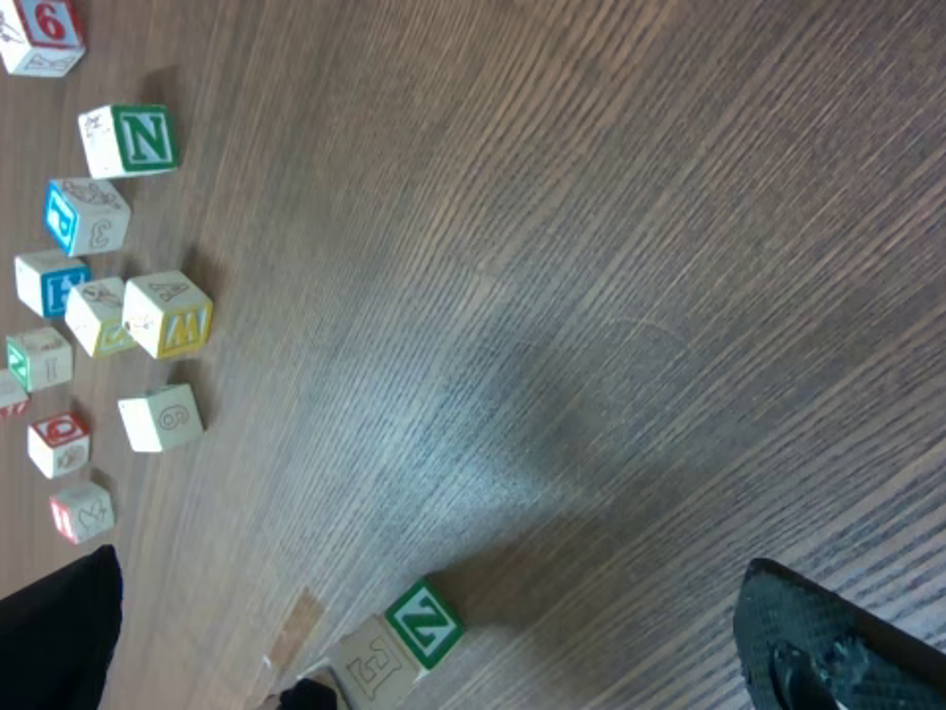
Input: If the left side of the image is trimmed away right up to the gripper, is the yellow-faced cube at pixel <166, 316> removed?
Output: Yes
Input: When adding a border on one side to centre the topmost cube at pixel <38, 36>, which side gets the border, left or right?
Output: Left
Input: Cropping away the upper part of the picture bit by bit, which of the yellow-faced cube at pixel <166, 316> or the topmost cube at pixel <38, 36> is the last to remain?
Output: The yellow-faced cube
